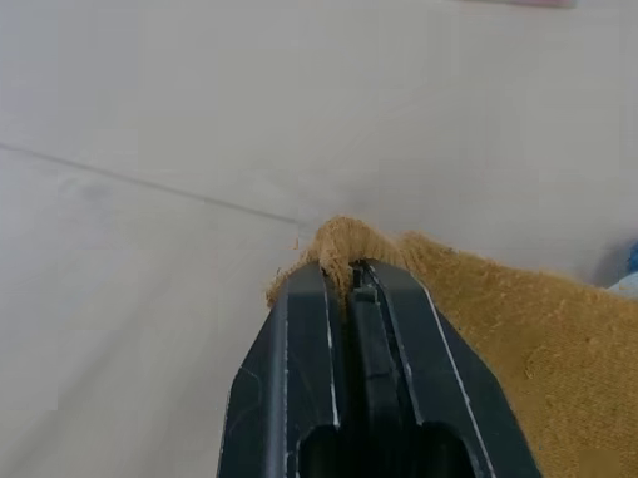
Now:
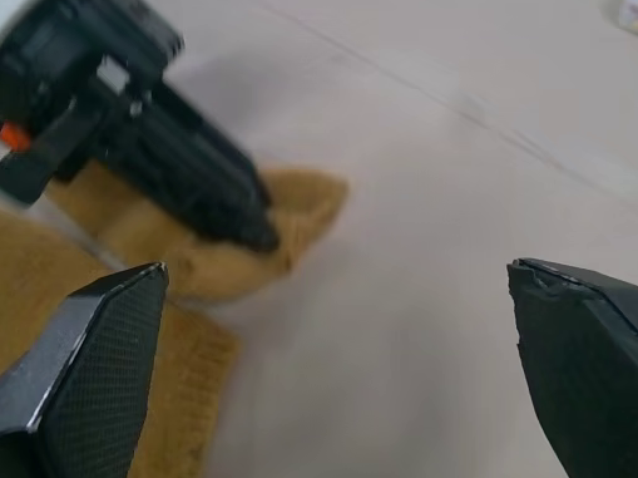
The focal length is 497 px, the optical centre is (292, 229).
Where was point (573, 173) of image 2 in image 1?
hidden
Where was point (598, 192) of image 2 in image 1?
hidden
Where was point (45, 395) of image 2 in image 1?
on the gripper
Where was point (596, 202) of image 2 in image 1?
hidden
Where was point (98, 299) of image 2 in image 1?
on the gripper
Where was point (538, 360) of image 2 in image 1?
on the gripper
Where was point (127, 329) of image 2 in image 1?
on the gripper
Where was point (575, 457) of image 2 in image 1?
on the gripper
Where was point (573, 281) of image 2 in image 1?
on the gripper
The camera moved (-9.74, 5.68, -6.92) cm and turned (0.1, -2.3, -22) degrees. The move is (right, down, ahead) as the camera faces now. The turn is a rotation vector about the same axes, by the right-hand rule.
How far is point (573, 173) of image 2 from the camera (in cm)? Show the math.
In image 1: hidden, so can't triangulate
Depth ≈ 25.4 cm
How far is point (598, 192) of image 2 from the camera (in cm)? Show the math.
In image 1: hidden, so can't triangulate
Depth ≈ 24.7 cm
